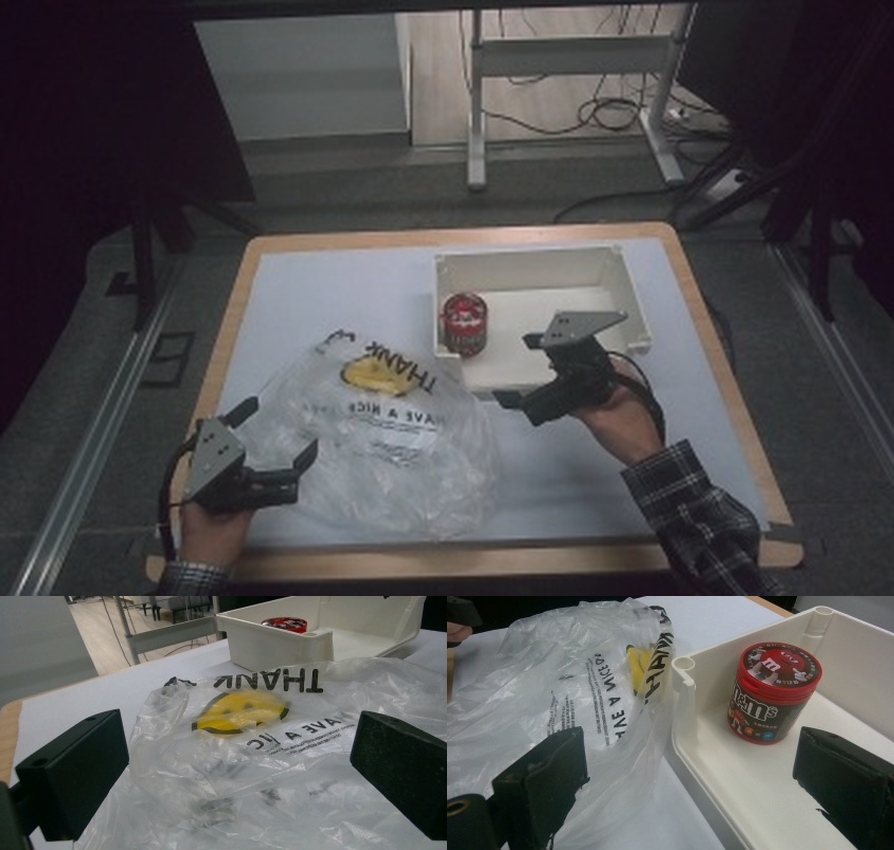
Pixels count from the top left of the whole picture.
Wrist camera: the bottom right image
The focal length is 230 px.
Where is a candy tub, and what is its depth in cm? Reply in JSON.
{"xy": [770, 691], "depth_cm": 17.4}
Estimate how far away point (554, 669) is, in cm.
27.1
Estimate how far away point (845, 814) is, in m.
0.07
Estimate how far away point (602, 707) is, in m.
0.26
